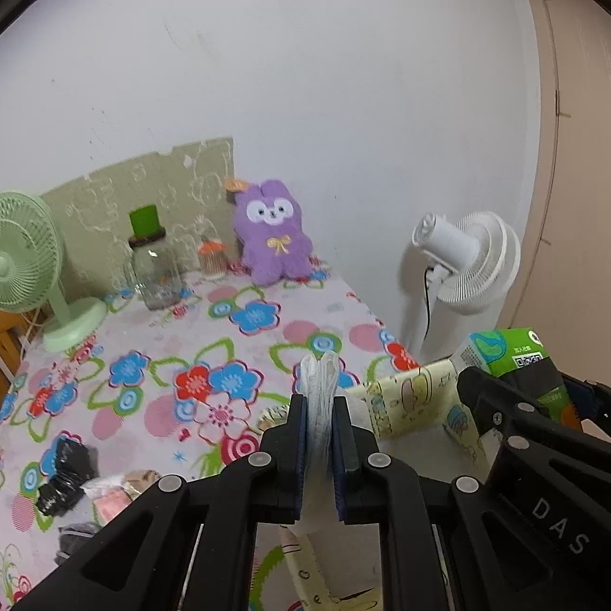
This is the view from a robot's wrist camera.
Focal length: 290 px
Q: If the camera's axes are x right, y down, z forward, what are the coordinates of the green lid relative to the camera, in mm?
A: -280, -174, 399
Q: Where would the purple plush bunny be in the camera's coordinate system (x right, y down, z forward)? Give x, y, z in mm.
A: -85, -205, 503
